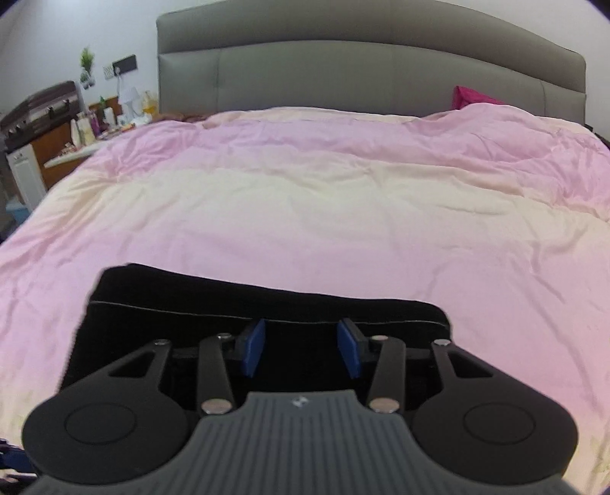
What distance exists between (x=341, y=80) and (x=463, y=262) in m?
0.783

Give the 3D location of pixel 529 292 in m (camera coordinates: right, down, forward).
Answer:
(0.263, 0.044, 0.253)

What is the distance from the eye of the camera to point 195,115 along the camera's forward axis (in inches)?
34.99

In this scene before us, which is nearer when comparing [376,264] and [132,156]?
[376,264]

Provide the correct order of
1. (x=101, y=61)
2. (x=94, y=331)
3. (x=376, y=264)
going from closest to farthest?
(x=94, y=331) → (x=376, y=264) → (x=101, y=61)

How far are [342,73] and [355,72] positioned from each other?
0.144 feet

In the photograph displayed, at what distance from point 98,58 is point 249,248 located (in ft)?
5.372

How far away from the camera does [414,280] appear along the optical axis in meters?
0.276

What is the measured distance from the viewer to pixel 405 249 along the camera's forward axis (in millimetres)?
311

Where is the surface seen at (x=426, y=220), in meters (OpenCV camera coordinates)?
(0.162, -0.045, 0.351)

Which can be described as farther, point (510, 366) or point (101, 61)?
point (101, 61)

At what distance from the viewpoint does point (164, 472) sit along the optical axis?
0.108ft

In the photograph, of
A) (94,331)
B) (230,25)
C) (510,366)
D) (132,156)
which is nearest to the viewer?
(94,331)

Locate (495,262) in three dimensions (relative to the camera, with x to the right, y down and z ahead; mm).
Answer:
(234, 10, 290)

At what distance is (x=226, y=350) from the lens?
8.8cm

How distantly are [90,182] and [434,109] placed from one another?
3.276ft

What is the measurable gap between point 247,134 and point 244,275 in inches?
16.42

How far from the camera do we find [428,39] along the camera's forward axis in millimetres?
712

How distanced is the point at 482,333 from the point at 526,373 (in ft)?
0.207

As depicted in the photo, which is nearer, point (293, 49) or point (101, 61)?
point (293, 49)

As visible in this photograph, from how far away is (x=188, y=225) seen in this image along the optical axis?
1.182ft

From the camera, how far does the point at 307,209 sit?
378 mm

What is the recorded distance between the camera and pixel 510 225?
1.130 feet
